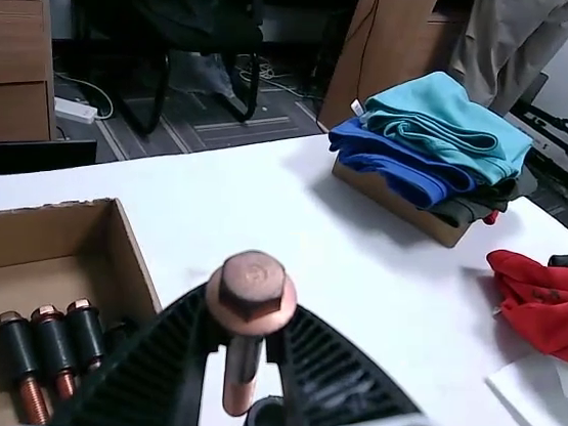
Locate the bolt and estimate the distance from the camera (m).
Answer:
(252, 286), 0.110 m

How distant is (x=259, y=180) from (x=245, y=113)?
116.5cm

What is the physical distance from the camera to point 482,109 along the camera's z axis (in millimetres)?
508

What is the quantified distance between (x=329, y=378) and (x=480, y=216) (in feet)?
1.18

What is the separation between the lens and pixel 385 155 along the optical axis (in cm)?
42.6

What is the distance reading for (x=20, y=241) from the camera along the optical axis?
0.28 meters

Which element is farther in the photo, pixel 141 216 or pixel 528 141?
pixel 528 141

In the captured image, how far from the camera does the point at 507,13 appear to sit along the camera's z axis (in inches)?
53.61

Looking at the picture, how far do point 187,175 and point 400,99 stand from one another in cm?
22.8

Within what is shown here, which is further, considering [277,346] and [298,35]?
[298,35]

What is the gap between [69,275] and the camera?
302 millimetres

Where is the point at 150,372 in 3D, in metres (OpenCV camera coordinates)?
(-0.027, 0.032, 0.092)

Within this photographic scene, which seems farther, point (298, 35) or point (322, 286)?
point (298, 35)

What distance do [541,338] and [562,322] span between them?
2.0cm

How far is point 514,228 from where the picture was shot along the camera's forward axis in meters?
0.50

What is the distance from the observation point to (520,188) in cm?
48.0

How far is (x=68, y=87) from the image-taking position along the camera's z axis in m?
1.34

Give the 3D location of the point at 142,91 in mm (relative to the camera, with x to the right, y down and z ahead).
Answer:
(-442, -380, 1440)
